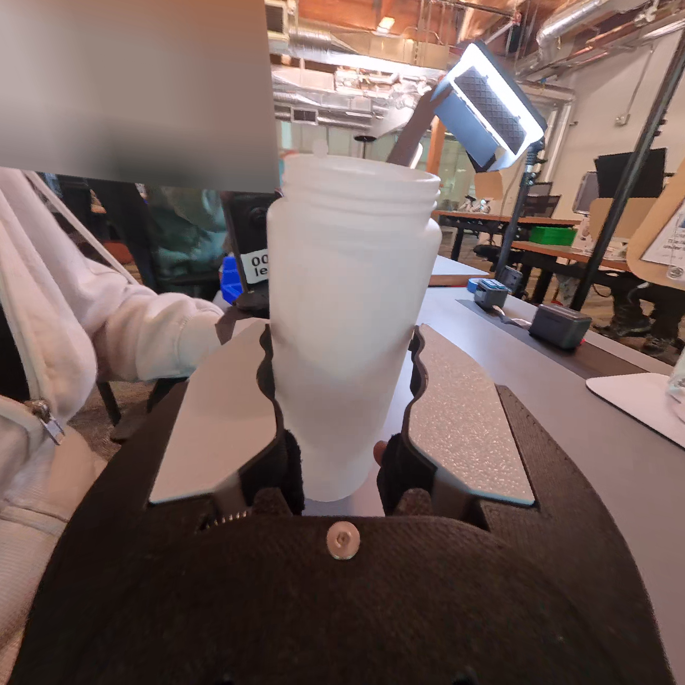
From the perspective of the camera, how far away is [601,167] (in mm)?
1476

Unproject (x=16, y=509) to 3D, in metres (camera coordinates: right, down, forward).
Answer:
(-0.203, 0.104, 0.179)

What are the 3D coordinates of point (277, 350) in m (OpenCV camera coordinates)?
(-0.031, 0.004, 0.137)

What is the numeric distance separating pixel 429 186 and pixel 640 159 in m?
1.69

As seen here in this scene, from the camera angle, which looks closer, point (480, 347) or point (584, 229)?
point (480, 347)

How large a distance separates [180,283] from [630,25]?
16.522 ft

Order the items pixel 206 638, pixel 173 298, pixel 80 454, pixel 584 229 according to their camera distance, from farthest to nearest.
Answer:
pixel 584 229, pixel 173 298, pixel 80 454, pixel 206 638

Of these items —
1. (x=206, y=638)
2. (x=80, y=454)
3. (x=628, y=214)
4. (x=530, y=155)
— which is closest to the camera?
(x=206, y=638)

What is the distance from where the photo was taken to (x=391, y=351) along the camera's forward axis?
12.9 centimetres

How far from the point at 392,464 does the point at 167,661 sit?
0.675 ft

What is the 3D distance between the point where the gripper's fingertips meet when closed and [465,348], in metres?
0.40

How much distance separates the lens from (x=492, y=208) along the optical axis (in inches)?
114.79

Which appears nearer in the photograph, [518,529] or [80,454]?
[518,529]

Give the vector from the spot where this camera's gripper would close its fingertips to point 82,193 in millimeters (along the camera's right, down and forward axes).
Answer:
(-1896, -1079, 1953)

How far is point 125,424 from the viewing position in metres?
0.41

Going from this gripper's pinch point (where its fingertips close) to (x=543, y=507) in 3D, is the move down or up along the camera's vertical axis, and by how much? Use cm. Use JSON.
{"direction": "down", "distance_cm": 4.2}

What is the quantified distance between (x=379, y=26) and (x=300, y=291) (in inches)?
224.36

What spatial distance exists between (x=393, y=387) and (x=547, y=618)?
10.8cm

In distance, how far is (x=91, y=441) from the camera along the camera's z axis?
1152 mm

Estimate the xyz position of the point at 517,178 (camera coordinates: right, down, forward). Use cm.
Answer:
(251.2, -234.8, 412.5)

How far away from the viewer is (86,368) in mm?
254

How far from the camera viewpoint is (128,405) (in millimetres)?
1361

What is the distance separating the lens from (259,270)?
249mm

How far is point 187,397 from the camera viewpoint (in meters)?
0.08

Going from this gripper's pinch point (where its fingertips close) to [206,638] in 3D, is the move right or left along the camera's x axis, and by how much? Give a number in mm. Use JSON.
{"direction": "left", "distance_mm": 17}

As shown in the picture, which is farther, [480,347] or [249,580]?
[480,347]

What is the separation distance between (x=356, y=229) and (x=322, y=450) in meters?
0.11
